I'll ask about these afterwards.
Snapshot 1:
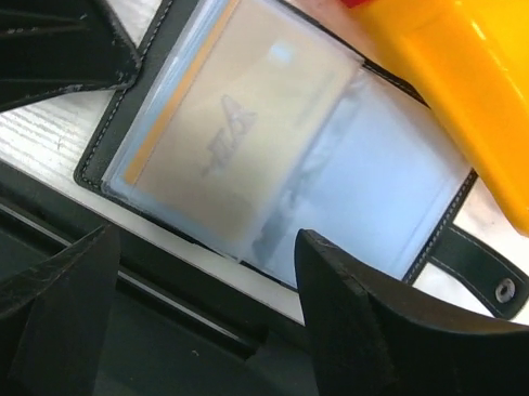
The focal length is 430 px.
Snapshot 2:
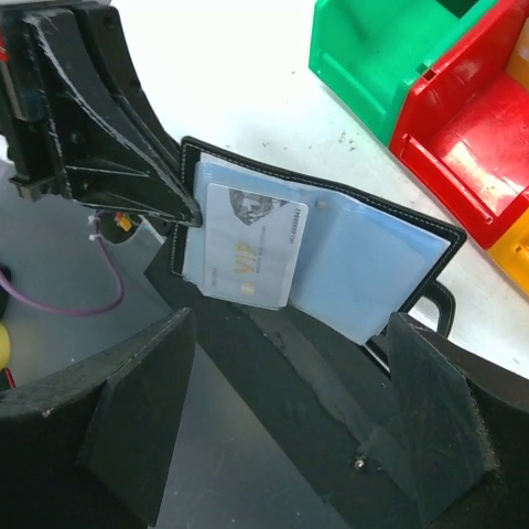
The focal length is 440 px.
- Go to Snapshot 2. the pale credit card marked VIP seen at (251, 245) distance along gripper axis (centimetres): 9
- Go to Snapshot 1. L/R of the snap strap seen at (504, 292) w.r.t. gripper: right
